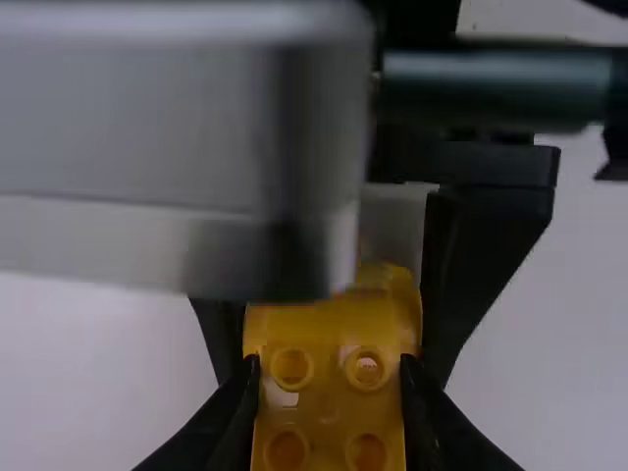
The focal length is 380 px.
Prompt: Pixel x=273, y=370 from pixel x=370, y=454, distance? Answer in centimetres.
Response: ~2.7 cm

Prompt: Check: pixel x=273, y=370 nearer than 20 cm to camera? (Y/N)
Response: Y

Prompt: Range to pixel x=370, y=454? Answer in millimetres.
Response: ~80 mm

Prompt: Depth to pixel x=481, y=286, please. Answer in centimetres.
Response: ~8.7 cm

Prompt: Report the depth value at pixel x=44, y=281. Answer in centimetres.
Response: ~15.7 cm

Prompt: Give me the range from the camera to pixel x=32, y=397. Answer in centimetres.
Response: ~14.3 cm

